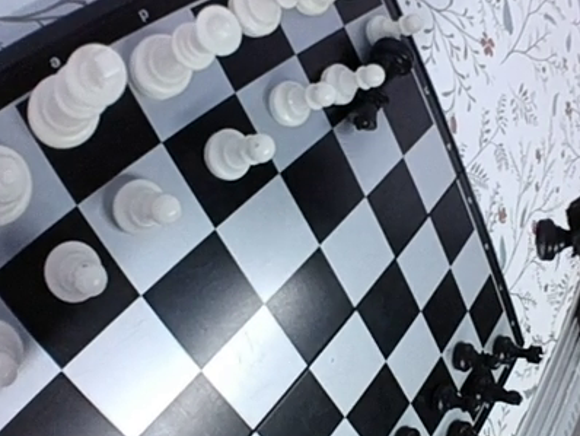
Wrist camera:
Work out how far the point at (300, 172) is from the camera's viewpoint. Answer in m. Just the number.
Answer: 0.176
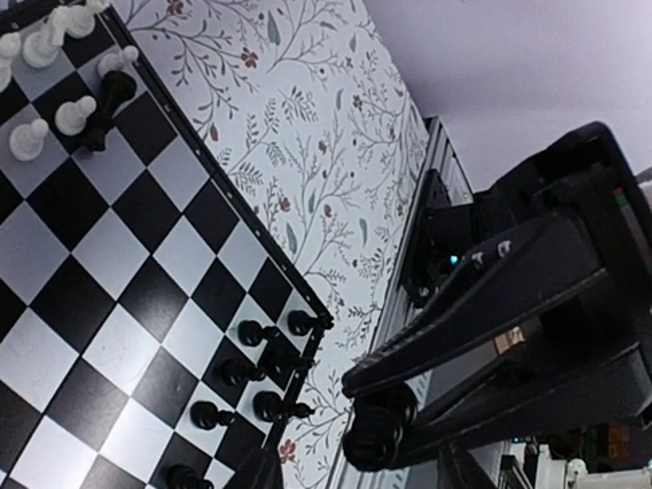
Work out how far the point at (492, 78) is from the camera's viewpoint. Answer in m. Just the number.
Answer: 0.599
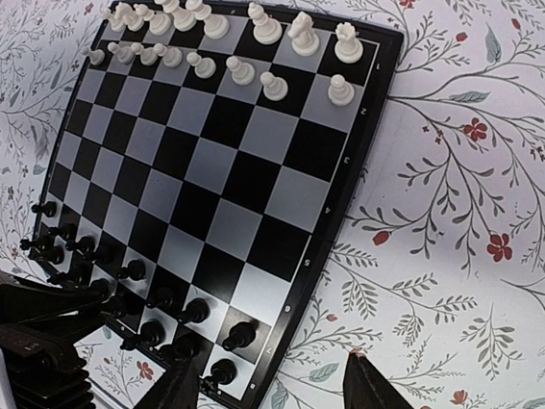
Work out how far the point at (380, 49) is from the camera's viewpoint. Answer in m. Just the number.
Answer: 0.184
